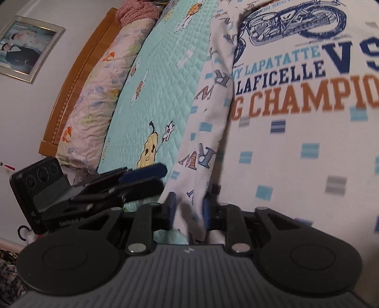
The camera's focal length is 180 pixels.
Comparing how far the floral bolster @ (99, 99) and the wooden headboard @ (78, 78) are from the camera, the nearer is the floral bolster.
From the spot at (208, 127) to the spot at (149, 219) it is eleven centimetres.
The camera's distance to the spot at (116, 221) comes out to seven centimetres.
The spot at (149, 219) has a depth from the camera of eight centimetres.
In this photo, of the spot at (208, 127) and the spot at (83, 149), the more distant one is the spot at (83, 149).
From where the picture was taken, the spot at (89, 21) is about one hundred thirty-seven centimetres away.
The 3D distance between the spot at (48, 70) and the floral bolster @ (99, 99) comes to one hundred eight centimetres.
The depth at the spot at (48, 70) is one hundred twenty centimetres.
